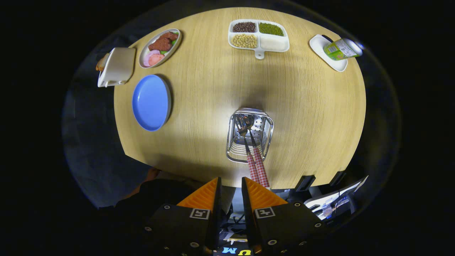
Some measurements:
Camera distance of the point at (180, 137) in centimetres? Format: JSON
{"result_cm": 35.1}
Which has the lower depth value, the point at (310, 183) or the point at (185, 50)? Format: JSON
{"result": "point at (185, 50)"}
What's the depth to the point at (137, 92) in centimetres? Format: JSON
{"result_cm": 29.9}
Find the distance between the point at (246, 173) and the camera. I need it in centimetres. Format: JSON
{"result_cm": 35.3}
